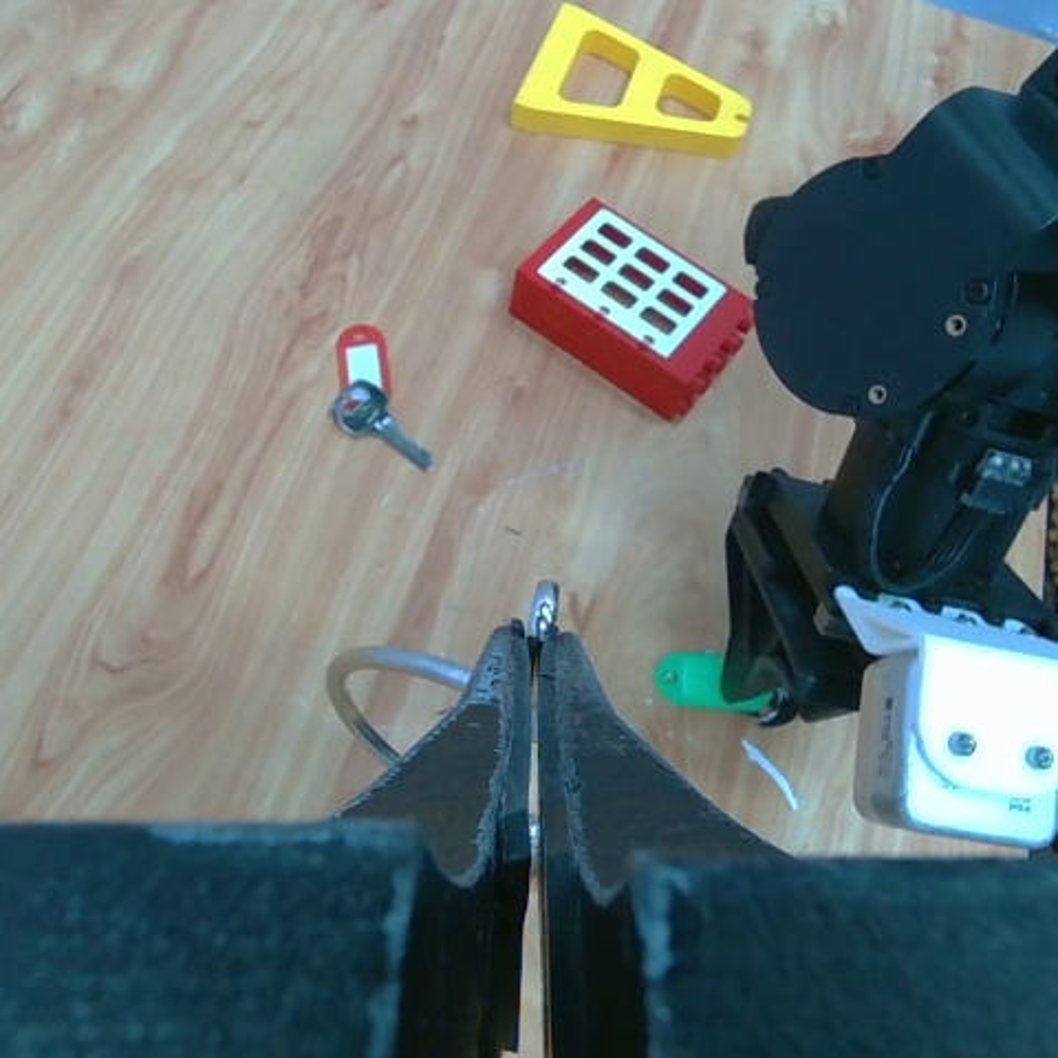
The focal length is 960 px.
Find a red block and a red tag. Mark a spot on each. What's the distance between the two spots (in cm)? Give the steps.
Red block: pixel (609, 296), depth: about 43.7 cm
Red tag: pixel (362, 362), depth: about 43.8 cm
Offset in the image plane: about 11.7 cm
Depth offset = 43.8 - 43.7 = 0.1 cm
Distance = sqrt(offset in the image plane^2 + depth offset^2) = sqrt(11.7^2 + 0.1^2) = 11.7 cm
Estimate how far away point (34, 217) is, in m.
0.45
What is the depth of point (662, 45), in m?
0.57
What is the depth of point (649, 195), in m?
0.52
